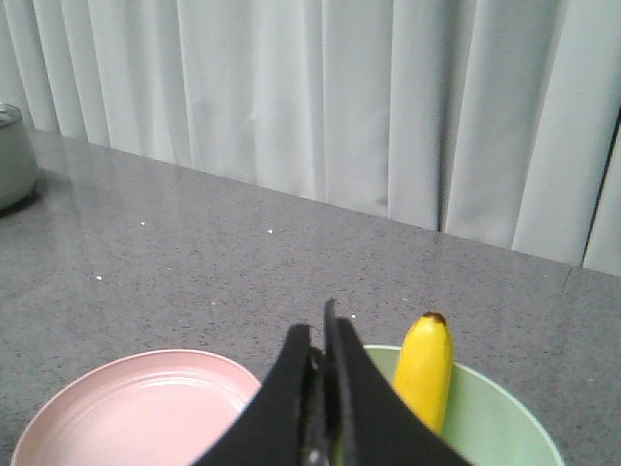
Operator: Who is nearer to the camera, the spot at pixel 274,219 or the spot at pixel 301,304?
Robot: spot at pixel 301,304
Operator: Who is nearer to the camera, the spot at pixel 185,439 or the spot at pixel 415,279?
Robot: spot at pixel 185,439
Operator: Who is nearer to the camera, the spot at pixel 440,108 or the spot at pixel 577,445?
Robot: spot at pixel 577,445
